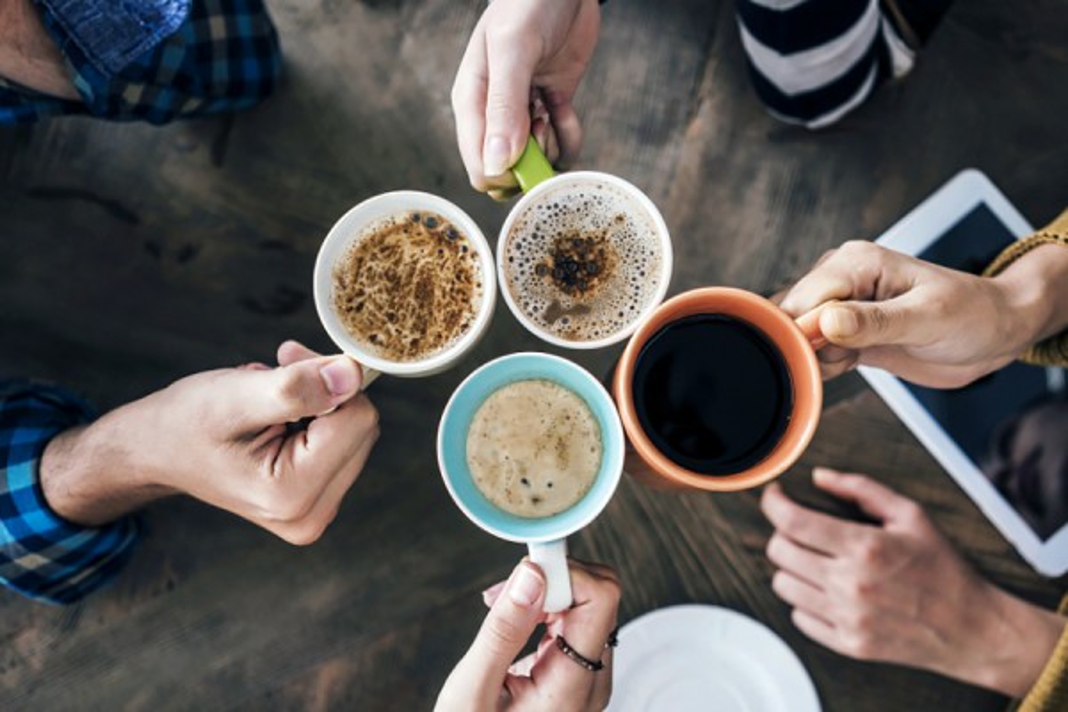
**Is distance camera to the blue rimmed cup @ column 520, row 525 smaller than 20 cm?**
no

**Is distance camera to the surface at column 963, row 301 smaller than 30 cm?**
no

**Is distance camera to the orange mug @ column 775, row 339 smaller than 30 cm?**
no

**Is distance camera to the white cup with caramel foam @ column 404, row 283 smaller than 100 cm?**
yes

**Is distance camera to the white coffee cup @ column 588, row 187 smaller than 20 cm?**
no

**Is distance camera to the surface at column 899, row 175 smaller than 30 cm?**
no

